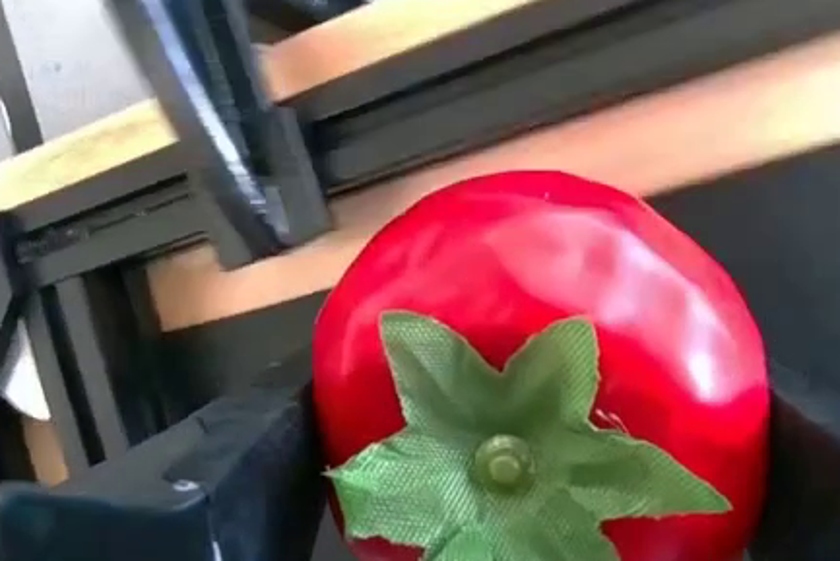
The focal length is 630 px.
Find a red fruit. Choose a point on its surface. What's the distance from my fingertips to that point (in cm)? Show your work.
Where the fingertips would meet: pixel (531, 371), depth ~ 11.0 cm
Red fruit: pixel (526, 251), depth ~ 7.6 cm
Ahead = object depth - fingertip depth = 7.6 - 11.0 = -3.4 cm
Right of the fingertips ~ -0.4 cm
Down from the fingertips ~ -2.0 cm
Straight-line distance = sqrt(ahead**2 + right**2 + down**2) = sqrt((-3.4)**2 + (-0.4)**2 + (-2.0)**2) = 4.0 cm
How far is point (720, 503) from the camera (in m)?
0.073
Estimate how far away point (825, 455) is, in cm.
7.1
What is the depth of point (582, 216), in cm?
7.7
